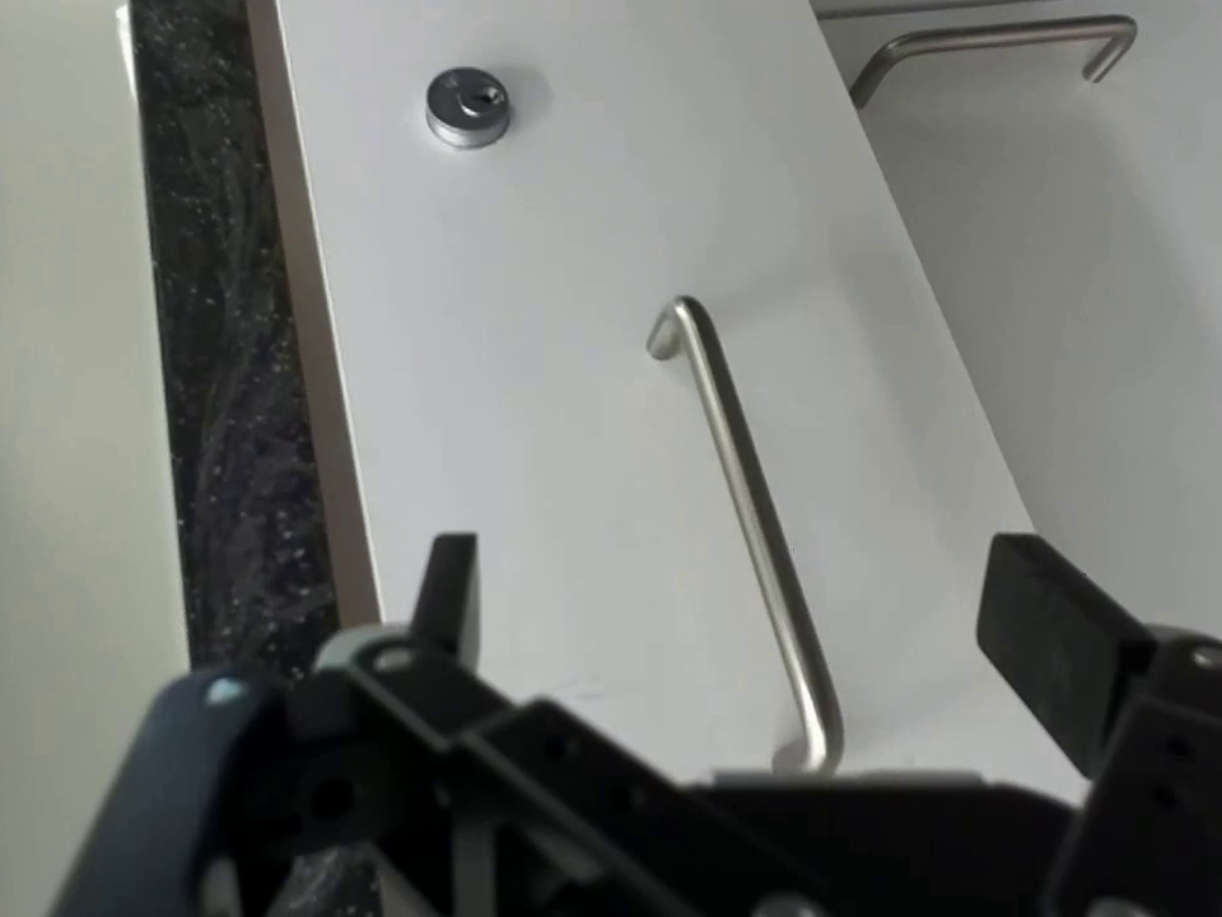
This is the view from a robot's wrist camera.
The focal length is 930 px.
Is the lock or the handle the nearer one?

The handle

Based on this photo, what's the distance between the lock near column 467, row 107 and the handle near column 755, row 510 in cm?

13.5 cm

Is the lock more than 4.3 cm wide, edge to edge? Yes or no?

No

